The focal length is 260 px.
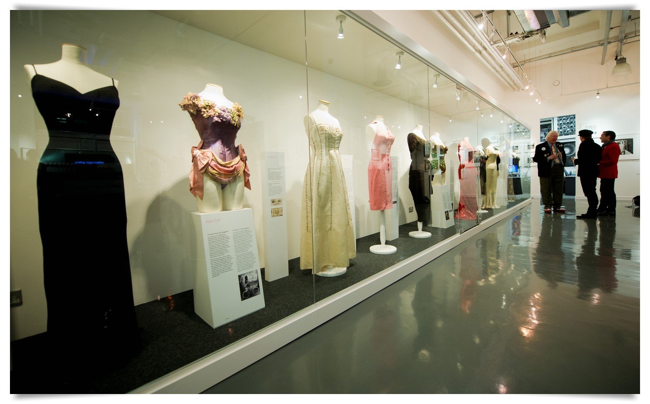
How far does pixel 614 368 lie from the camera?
138 cm

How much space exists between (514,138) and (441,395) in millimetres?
8924

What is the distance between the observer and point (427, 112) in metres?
3.82

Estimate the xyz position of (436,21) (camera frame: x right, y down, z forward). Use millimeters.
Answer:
(2044, -3316, 4770)

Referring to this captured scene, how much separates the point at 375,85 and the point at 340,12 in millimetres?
911

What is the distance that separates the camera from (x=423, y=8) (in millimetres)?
3312

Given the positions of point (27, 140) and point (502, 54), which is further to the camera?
point (502, 54)

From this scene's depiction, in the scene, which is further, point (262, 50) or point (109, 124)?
point (262, 50)

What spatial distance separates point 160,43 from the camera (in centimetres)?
196

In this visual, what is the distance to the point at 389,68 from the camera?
2988 mm

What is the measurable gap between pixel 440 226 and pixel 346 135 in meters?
2.41

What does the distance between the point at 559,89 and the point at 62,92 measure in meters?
12.3

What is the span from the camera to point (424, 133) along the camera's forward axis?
152 inches

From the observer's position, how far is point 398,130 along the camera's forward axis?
11.2 ft

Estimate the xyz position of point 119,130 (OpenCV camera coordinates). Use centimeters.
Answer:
(-135, -47, 170)

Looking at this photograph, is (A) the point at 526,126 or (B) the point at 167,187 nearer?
(B) the point at 167,187

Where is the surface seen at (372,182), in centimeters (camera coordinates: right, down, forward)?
(56, -23, 308)

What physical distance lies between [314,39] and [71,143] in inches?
70.5

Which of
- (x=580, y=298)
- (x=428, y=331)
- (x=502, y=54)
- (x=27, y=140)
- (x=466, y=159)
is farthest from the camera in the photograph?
(x=502, y=54)

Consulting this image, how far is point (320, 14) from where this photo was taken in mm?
2068

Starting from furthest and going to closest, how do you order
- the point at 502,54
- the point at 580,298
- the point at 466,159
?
the point at 502,54 > the point at 466,159 > the point at 580,298

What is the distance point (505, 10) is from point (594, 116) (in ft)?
15.4

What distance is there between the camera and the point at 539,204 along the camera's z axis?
8.42 metres
